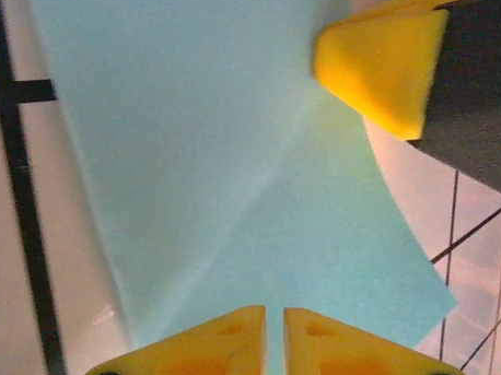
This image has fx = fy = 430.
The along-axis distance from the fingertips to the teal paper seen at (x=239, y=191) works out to 3.5 centimeters.
